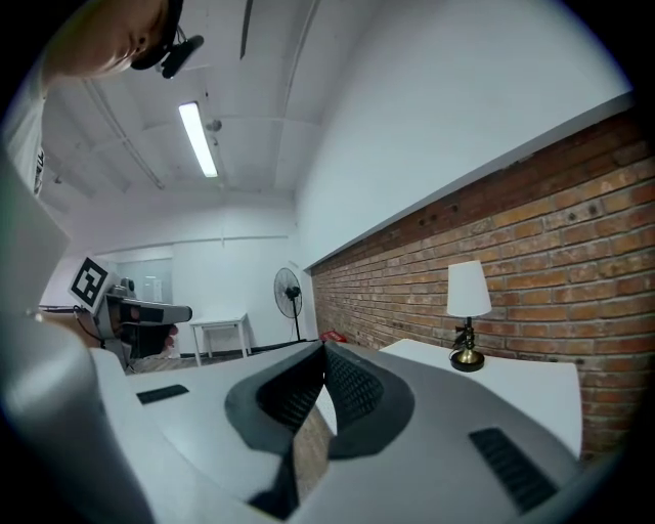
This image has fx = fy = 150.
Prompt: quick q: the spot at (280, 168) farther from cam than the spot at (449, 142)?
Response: yes

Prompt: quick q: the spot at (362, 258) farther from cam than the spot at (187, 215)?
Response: no

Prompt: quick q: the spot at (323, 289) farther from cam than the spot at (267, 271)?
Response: no

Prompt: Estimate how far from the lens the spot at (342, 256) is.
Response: 1.61 metres

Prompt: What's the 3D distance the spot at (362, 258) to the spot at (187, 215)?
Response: 3.24 metres

